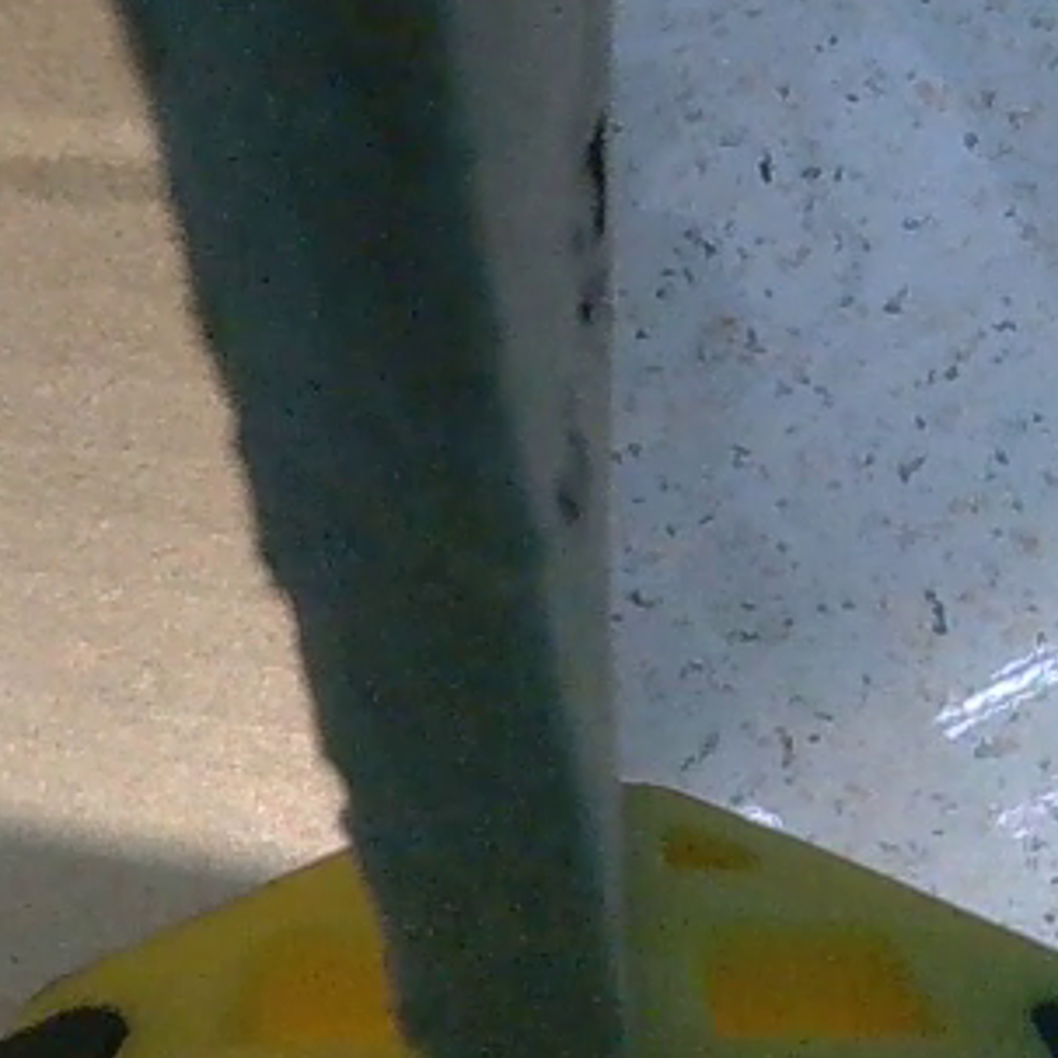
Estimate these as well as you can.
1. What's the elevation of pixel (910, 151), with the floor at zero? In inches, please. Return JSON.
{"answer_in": 0.0}
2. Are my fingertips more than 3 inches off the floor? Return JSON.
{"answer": true}
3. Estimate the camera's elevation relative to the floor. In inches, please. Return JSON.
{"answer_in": 8.2}
